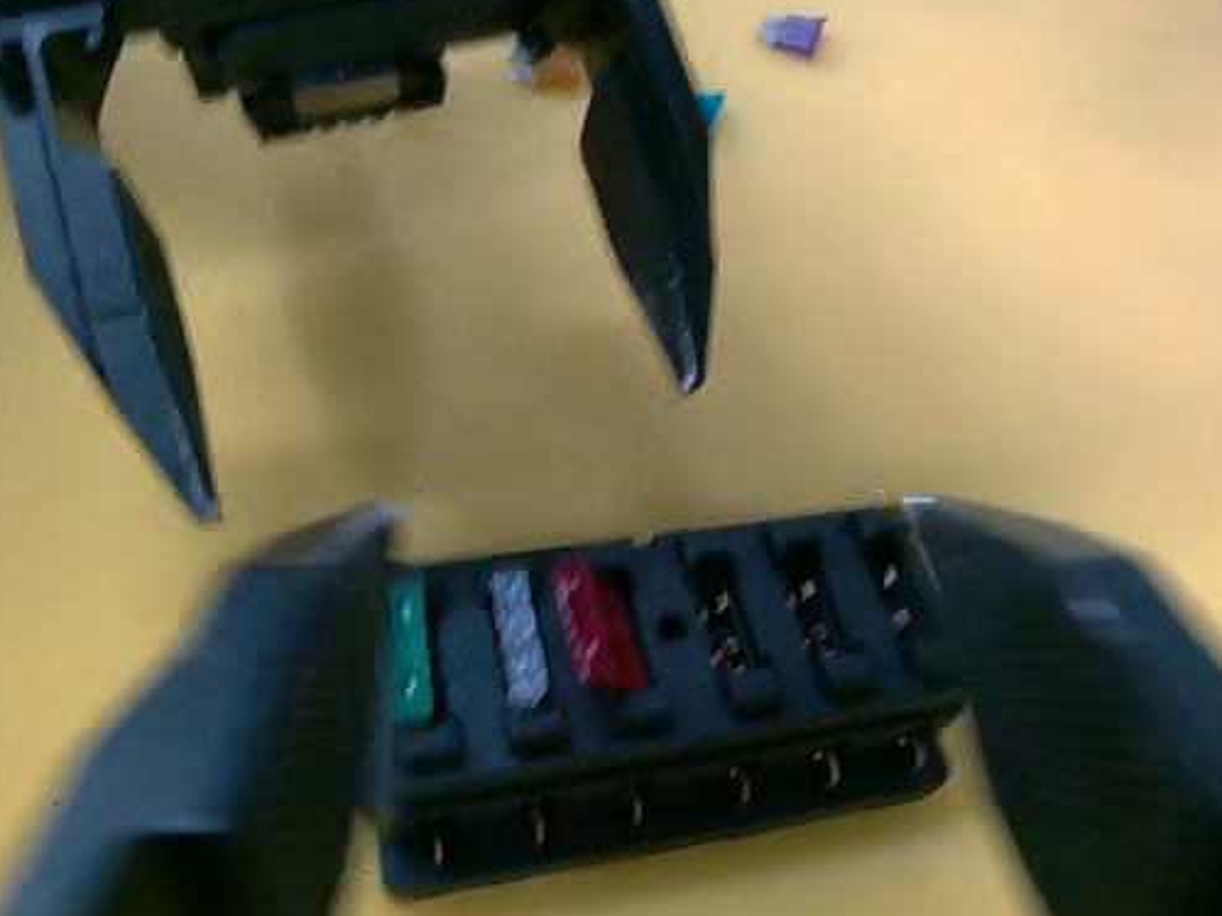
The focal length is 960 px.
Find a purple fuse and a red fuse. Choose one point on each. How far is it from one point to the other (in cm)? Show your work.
Purple fuse: at (792, 35), depth ≈ 29.0 cm
Red fuse: at (596, 618), depth ≈ 14.1 cm
Difference in the image plane ≈ 16.2 cm
Depth difference = 29.0 - 14.1 = 14.9 cm
Straight-line distance = √(difference in the image plane² + depth difference²) = √(16.2² + 14.9²) = 22.0 cm
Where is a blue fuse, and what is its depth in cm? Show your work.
Location: (508, 586)
Edge pixels: (508, 572), (531, 710)
Span in pixels = √((531 - 508)² + (710 - 572)²) = 140 px
Physical span ≈ 2.1 cm
Distance from the camera = focal length · physical span / span in pixels = 960 · 2.1 / 140 = 14.4 cm
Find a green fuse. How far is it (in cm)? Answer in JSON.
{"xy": [410, 606], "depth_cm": 14.1}
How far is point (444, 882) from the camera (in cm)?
13.7
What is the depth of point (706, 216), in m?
0.156
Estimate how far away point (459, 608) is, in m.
0.144
